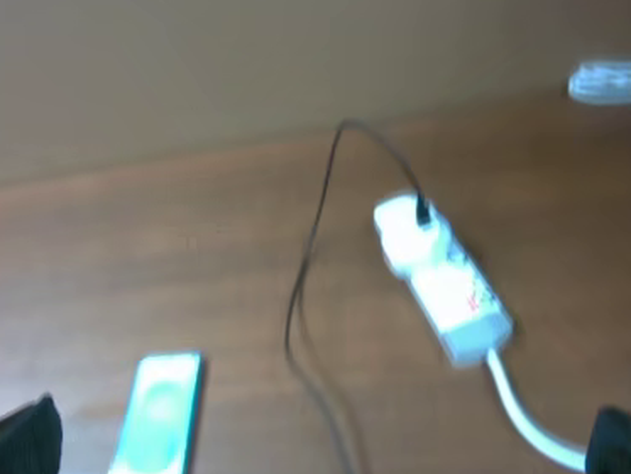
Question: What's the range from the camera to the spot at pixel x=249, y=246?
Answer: 66 cm.

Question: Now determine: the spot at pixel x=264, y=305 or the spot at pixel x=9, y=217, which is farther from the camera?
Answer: The spot at pixel x=9, y=217.

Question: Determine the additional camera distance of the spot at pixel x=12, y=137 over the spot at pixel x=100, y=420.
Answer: 22 cm.

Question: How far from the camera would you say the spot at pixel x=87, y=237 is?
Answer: 73 cm.

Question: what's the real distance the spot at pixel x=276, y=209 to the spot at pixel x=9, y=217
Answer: 40 cm.

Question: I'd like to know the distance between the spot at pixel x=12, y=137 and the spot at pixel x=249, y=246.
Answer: 39 cm.

